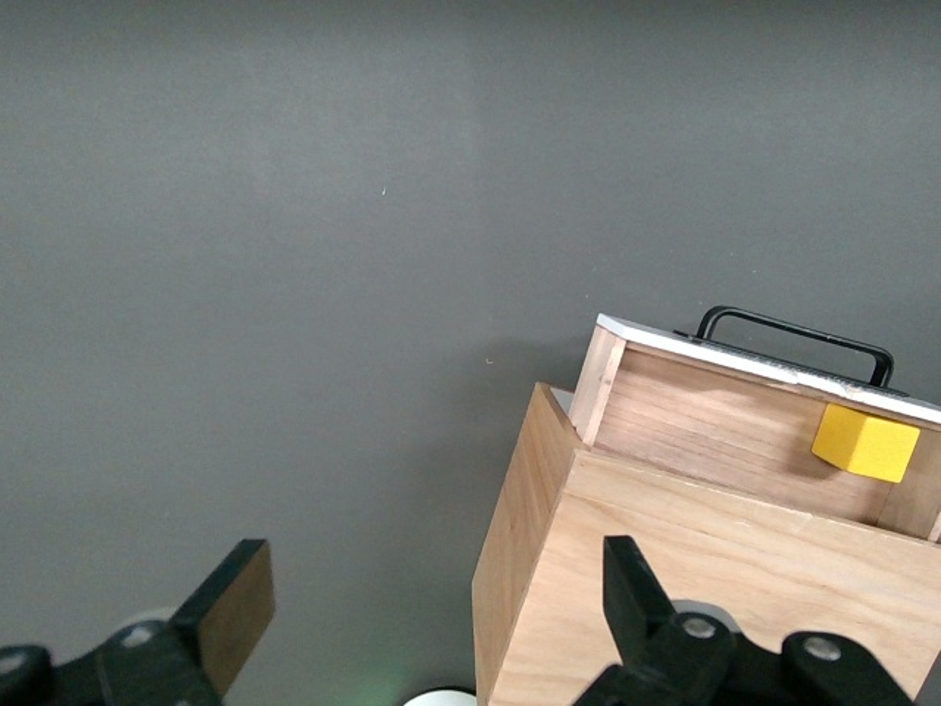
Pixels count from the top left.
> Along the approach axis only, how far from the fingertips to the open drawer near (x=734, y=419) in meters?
0.321 metres
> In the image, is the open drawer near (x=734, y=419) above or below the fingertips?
above
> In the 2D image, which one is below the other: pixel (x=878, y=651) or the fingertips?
pixel (x=878, y=651)
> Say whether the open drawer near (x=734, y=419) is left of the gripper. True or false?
false
